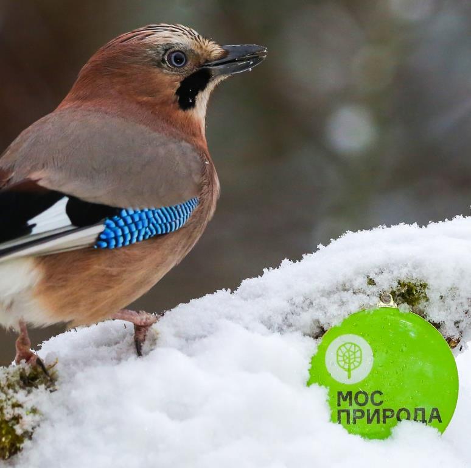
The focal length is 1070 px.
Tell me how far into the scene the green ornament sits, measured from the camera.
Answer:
About 41.7 cm.
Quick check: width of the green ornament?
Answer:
About 5.8 cm.
